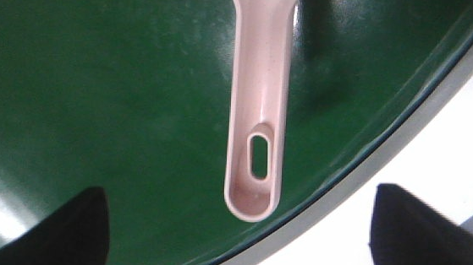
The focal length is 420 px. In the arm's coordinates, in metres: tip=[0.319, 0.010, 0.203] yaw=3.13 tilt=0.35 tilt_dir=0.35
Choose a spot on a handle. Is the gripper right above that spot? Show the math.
Handle: at (264, 1)
Where the gripper would land: (329, 29)
Offset right in the picture ~ -0.029 m
Offset up in the picture ~ 0.029 m
Picture right, in the arm's axes = (cos(yaw), sin(yaw)) = (cos(3.13), sin(3.13)) = (-1.000, 0.012)
Picture up, in the arm's axes = (-sin(yaw), cos(yaw)) = (-0.012, -1.000)
Move = offset right * picture right + offset up * picture up = -0.029 * (-1.000, 0.012) + 0.029 * (-0.012, -1.000) = (0.029, -0.029) m
Target = tip + move = (0.319, 0.010) + (0.029, -0.029) = (0.348, -0.019) m
Distance to move = sqrt(0.029**2 + (-0.029)**2) = 0.041 m
Lined up (within 0.02 m)? 0.041 >= 0.02, so no
